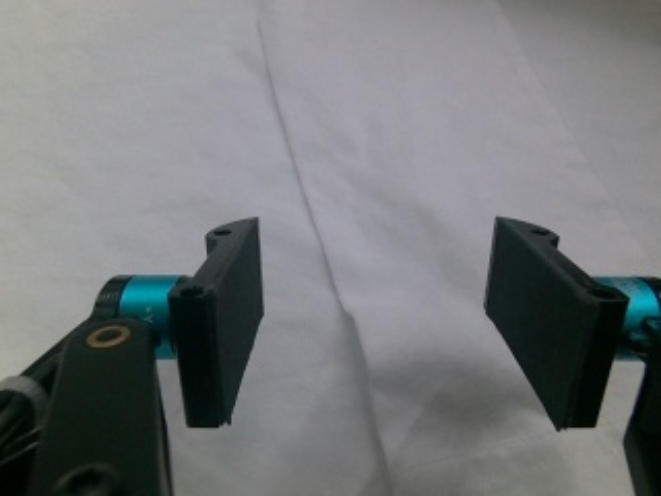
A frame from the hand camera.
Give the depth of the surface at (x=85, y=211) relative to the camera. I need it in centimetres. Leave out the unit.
15.5
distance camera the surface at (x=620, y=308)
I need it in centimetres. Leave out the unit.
6.9
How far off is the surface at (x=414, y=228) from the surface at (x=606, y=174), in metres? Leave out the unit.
0.092
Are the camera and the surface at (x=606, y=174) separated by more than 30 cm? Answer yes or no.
no
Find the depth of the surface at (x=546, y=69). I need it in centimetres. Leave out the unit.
22.6
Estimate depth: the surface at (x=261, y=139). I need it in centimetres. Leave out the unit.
18.1
